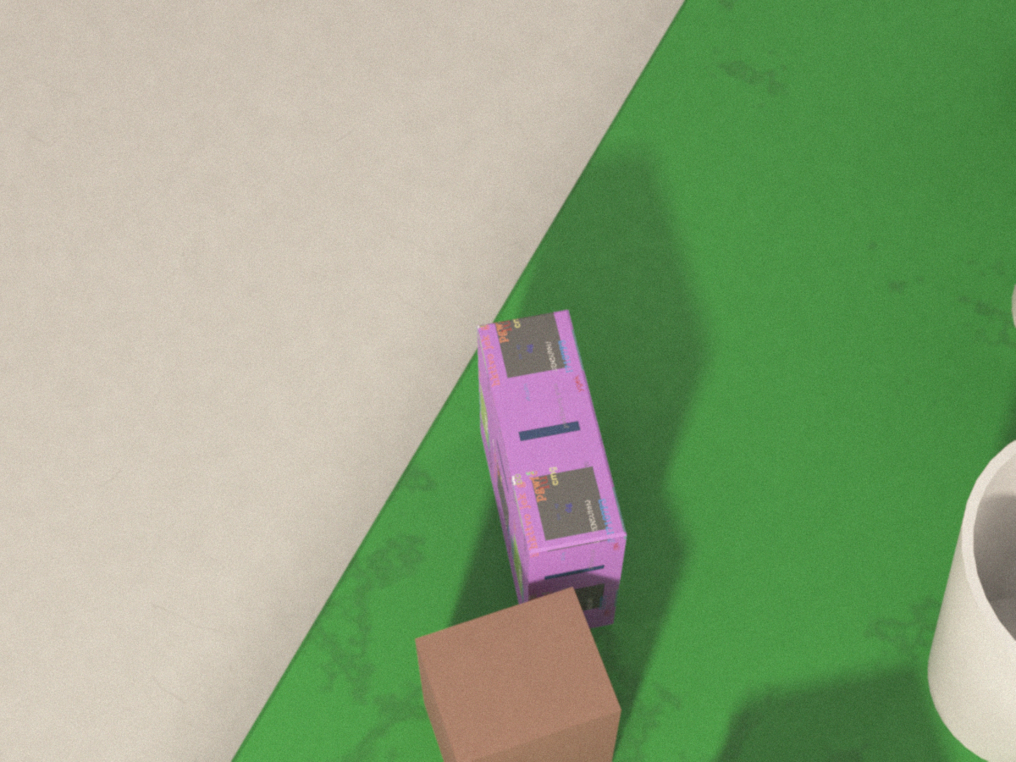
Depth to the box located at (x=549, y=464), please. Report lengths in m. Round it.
0.51 metres
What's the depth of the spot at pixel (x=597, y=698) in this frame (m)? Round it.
0.49 metres
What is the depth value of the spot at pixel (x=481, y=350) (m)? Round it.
0.53 metres
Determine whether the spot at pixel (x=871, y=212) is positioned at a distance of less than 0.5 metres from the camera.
no
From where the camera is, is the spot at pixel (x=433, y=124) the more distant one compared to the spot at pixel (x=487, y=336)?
yes
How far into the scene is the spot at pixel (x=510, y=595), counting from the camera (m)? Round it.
0.57 metres
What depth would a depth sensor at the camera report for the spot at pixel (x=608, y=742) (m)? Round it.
0.51 metres
